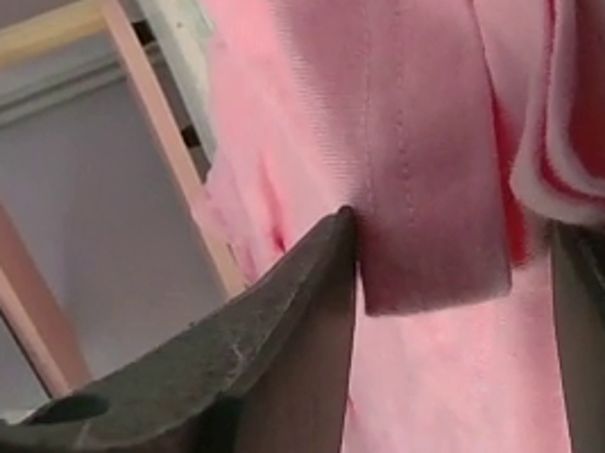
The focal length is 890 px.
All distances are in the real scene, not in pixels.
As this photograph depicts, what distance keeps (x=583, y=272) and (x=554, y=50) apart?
0.098ft

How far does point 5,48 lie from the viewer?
0.754 meters

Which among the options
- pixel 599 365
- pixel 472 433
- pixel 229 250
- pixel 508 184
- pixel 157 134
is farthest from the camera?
pixel 229 250

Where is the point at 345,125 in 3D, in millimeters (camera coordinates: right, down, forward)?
(8, -18, 155)

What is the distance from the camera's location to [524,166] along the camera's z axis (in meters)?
0.126

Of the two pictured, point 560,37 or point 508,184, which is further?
point 508,184

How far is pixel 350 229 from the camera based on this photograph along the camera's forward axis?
139 millimetres

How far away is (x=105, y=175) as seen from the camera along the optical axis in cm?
107.2

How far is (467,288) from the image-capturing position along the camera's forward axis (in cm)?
15.0

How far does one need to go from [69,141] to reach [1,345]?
23.0 centimetres

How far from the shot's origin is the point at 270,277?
0.381 ft

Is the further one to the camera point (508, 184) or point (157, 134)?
point (157, 134)

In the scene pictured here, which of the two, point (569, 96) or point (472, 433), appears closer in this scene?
point (569, 96)

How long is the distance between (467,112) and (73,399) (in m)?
0.083

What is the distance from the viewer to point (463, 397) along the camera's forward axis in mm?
273

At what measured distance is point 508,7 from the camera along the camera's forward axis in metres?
0.125

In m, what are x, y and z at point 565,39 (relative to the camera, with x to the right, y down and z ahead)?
(0.035, -0.025, 0.112)

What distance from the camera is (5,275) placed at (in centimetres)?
76.1

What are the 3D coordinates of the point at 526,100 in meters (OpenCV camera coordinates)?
(0.034, -0.019, 0.132)

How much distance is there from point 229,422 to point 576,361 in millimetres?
61

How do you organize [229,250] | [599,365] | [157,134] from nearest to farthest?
[599,365]
[157,134]
[229,250]

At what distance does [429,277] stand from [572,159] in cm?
4.1

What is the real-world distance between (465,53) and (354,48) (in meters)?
0.021
